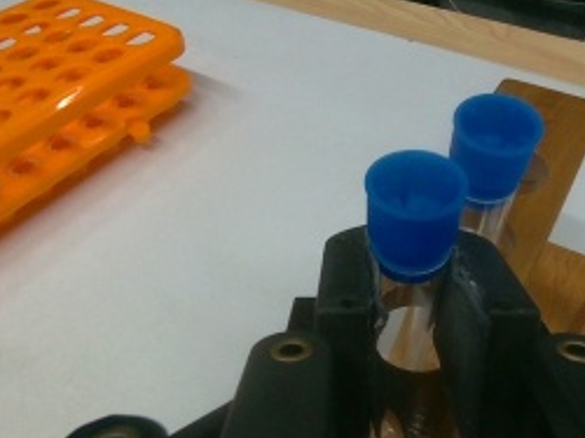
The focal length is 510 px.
- To pick up the blue cap near (415, 181), how wide is it across? Tell me briefly.
- Close to 0.013 m.
- length the blue cap near (415, 181) please
Answer in a sentence.
- It measures roughly 0.020 m.
- Along the viewing direction, how far away is the blue cap near (415, 181)? Answer in a sentence.
- That's 0.072 m.
